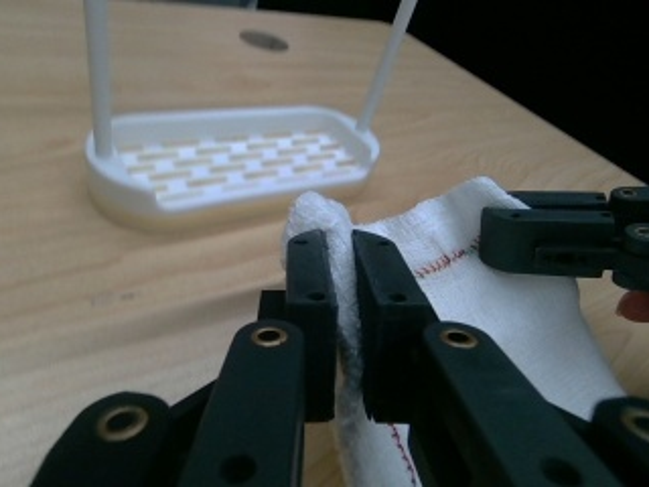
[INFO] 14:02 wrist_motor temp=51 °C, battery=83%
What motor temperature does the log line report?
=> 51 °C
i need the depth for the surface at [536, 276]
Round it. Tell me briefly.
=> Approximately 17 cm.
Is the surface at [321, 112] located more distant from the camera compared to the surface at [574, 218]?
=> yes
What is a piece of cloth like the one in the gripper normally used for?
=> Wiping or drying things
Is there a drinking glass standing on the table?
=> No, there is no drinking glass on the table.
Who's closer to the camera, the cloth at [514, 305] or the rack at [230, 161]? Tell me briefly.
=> Should be the cloth.
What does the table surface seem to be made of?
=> Wood or wood-look laminate
